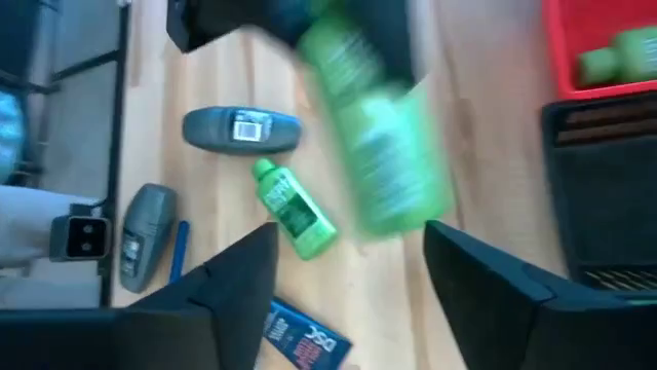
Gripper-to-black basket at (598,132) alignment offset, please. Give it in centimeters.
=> Correction is 17cm to the right and 1cm up.
